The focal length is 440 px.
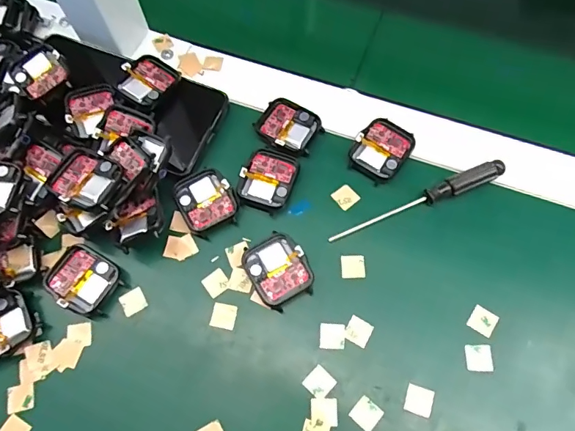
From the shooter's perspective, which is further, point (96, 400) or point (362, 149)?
point (362, 149)

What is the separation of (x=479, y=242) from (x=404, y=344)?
0.287 feet

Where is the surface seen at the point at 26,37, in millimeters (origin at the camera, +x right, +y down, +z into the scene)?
(-215, -147, 366)

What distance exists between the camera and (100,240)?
0.296 metres

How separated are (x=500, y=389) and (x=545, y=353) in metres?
0.038

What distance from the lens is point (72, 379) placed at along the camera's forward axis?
0.917 ft

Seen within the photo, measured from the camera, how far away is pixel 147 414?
27.0cm

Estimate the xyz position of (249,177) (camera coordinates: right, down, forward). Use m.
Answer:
(-0.027, -0.028, 0.318)

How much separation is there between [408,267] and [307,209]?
0.079 meters

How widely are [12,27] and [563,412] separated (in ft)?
1.570

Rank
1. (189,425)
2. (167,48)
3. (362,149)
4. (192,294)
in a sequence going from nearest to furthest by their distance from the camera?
(189,425), (192,294), (362,149), (167,48)

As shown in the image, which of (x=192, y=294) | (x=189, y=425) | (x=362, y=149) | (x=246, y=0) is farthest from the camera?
(x=246, y=0)

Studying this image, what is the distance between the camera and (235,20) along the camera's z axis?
25.35 inches

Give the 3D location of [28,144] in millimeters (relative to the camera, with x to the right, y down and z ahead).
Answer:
(-174, -48, 300)

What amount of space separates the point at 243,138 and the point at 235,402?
184mm

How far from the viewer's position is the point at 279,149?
0.325 meters

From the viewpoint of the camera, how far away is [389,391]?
0.270 metres

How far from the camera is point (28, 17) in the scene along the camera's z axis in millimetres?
366

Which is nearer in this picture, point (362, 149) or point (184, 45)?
point (362, 149)

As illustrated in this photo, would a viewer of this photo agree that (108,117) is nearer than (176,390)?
No

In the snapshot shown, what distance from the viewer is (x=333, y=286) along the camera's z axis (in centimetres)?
29.4

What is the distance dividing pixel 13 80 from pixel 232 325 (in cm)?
23.9

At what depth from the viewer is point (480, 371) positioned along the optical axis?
0.894 ft
